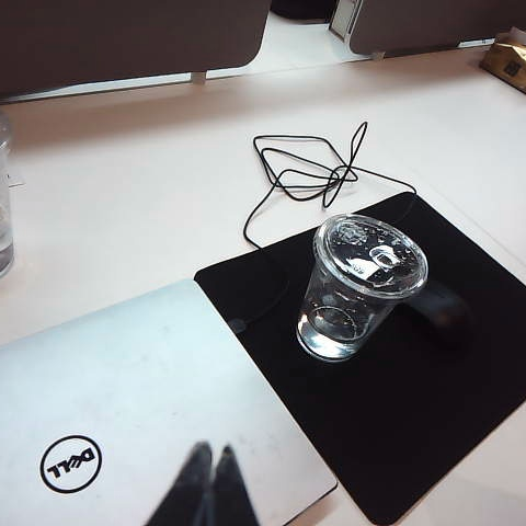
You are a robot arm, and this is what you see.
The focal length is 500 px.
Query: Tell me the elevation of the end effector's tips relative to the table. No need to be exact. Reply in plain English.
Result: I'd estimate 297 mm.
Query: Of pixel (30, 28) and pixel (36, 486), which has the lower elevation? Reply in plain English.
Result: It's pixel (36, 486).
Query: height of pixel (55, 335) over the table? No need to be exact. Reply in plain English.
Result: Its height is 18 mm.
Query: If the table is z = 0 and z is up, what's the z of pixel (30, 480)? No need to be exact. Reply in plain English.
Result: It's 19 mm up.
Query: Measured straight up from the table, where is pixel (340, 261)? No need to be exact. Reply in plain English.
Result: It's 125 mm up.
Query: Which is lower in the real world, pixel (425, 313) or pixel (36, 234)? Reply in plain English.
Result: It's pixel (36, 234).
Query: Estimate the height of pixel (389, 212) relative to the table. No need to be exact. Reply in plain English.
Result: Its height is 0 mm.
